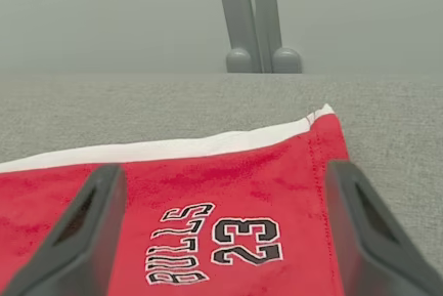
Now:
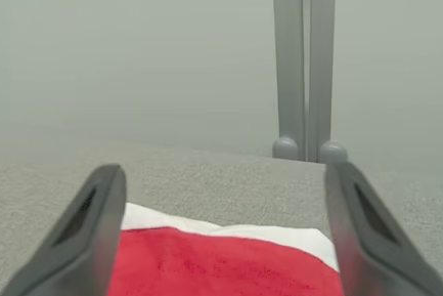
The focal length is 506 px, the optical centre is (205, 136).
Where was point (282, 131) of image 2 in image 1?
[233, 42]
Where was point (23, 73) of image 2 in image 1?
out of view
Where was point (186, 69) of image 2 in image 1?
out of view
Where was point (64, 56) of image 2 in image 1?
out of view
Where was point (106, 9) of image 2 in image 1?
out of view
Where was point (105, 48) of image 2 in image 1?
out of view
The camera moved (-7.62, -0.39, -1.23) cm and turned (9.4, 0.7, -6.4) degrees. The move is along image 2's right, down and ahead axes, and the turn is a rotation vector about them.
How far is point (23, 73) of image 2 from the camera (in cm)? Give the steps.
Match in image 1: out of view, so can't triangulate
Depth ≈ 90.4 cm
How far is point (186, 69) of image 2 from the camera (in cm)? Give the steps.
Match in image 1: out of view, so can't triangulate
Depth ≈ 76.5 cm
